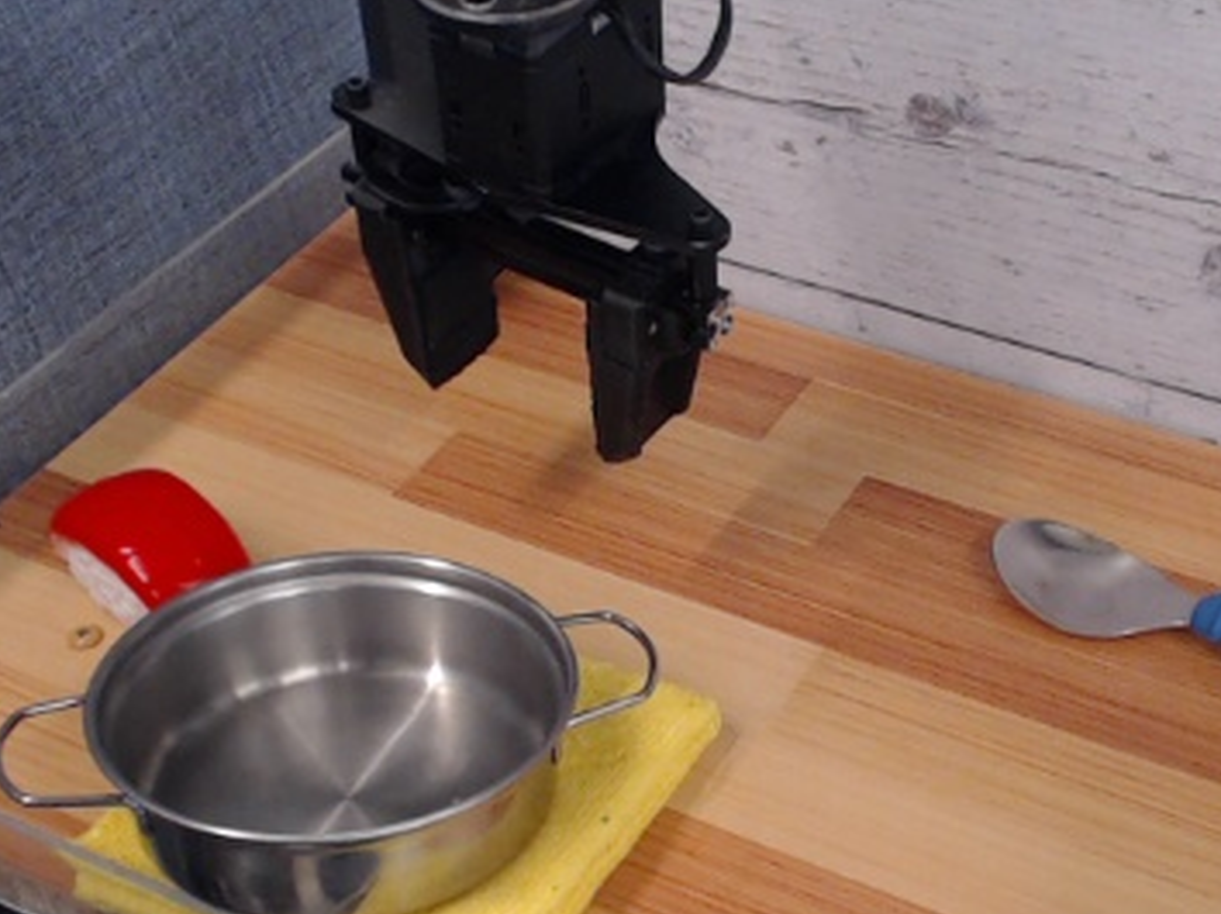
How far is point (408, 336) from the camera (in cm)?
49.1
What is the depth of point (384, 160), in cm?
46.7
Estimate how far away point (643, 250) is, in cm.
44.7
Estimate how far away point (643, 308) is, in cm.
44.2
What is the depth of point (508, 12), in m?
0.405
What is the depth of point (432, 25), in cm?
41.0
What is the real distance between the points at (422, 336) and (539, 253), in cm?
4.4
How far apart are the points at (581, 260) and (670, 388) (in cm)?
4.2
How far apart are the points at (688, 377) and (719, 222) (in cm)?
5.4
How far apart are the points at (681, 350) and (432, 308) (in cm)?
6.0
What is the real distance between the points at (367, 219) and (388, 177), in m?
0.010
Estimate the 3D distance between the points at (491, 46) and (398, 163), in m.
0.058
